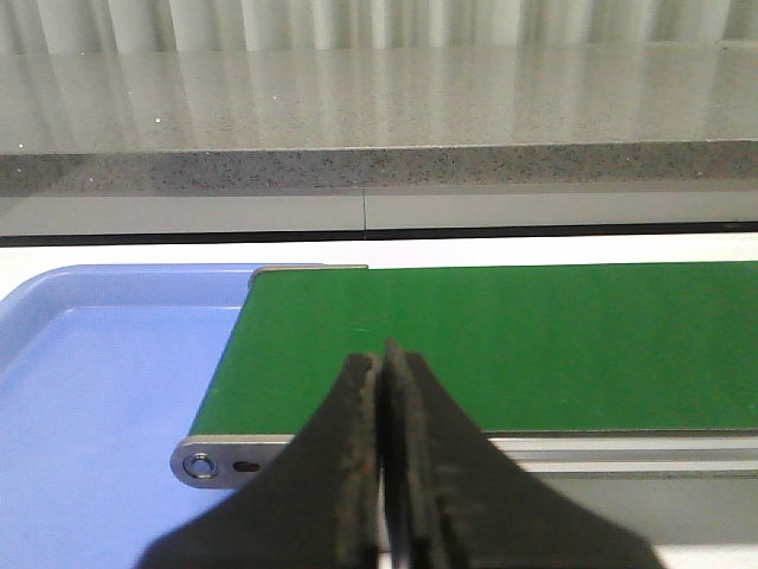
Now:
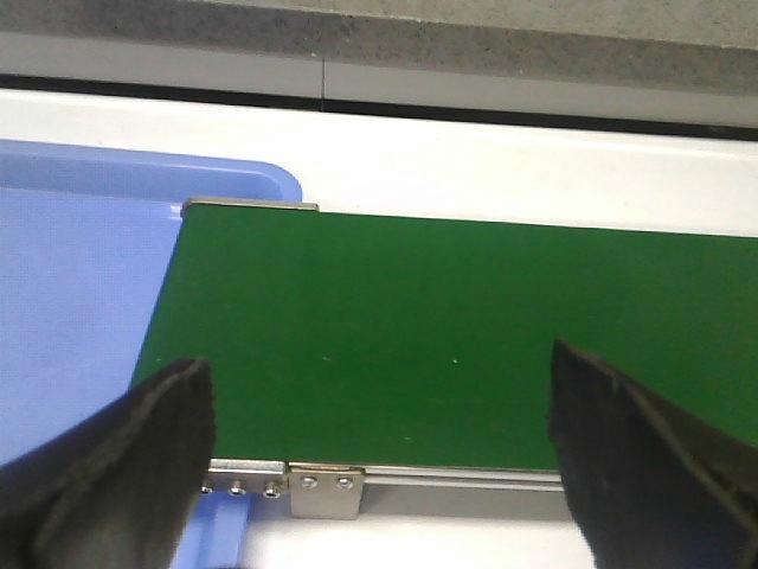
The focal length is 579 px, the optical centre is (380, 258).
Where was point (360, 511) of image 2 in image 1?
hidden
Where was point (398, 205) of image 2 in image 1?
hidden
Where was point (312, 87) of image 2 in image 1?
[355, 220]
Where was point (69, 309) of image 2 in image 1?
[139, 388]
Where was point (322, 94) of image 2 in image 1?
[364, 225]
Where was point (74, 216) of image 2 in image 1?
[148, 321]
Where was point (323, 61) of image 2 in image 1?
[363, 194]
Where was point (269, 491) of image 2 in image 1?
hidden
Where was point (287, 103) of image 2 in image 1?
[333, 236]
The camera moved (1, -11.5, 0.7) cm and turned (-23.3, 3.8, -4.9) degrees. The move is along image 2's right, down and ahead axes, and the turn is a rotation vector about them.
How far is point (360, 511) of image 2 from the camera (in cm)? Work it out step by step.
Match in image 1: hidden, so can't triangulate
Depth ~ 29.9 cm
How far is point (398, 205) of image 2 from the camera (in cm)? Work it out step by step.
Match in image 1: hidden, so can't triangulate
Depth ~ 43.7 cm
